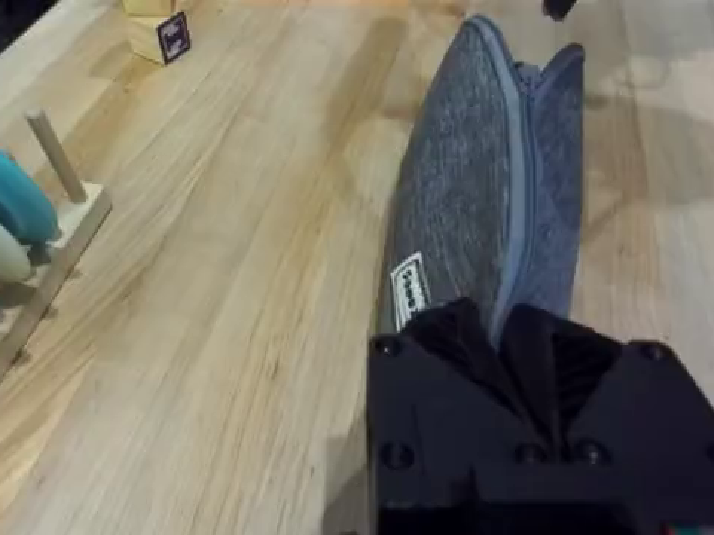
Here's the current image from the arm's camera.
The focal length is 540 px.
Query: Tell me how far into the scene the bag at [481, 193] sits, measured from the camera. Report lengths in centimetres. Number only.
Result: 21.0
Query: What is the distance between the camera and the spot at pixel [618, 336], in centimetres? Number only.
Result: 27.9
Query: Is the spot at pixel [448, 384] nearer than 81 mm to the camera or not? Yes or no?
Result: No
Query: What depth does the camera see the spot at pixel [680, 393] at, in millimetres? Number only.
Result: 118
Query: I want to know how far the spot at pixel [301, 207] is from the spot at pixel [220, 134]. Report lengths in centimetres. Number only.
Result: 8.1
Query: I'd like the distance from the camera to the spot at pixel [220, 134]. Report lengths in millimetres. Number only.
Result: 350
